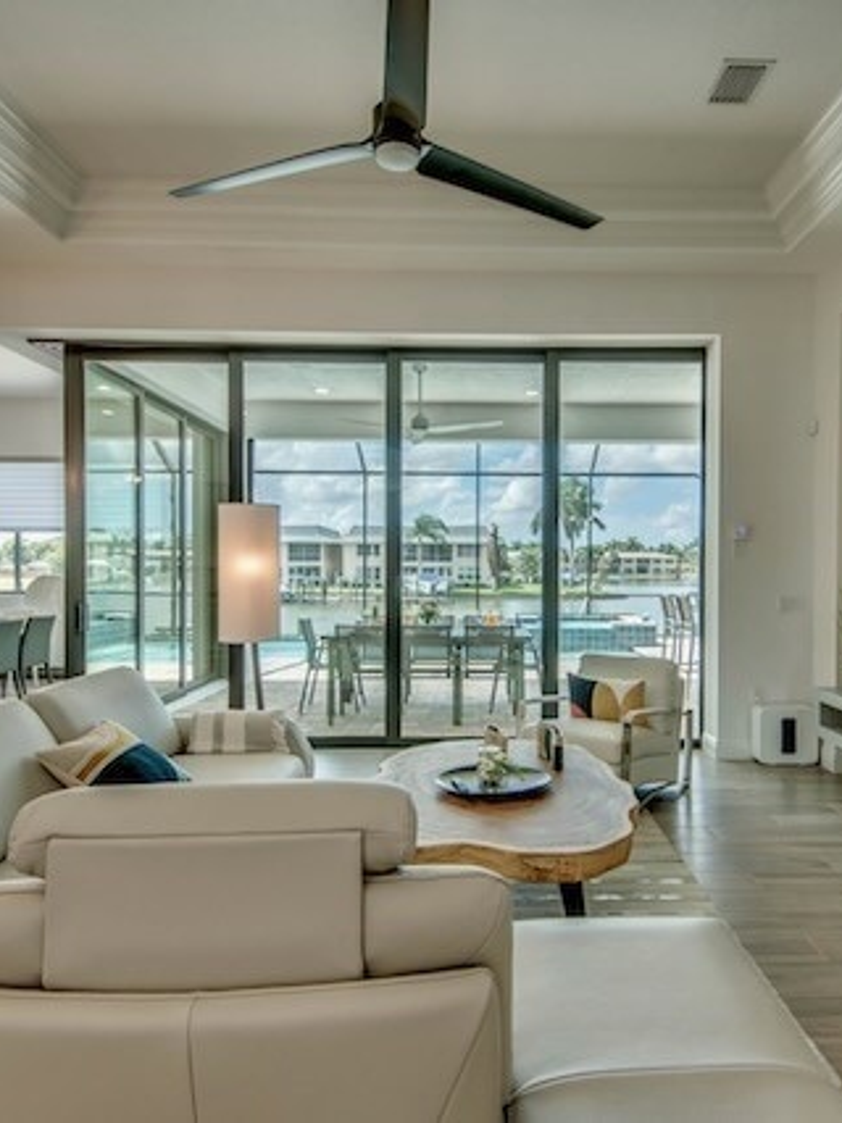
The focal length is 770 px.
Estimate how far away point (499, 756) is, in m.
2.906
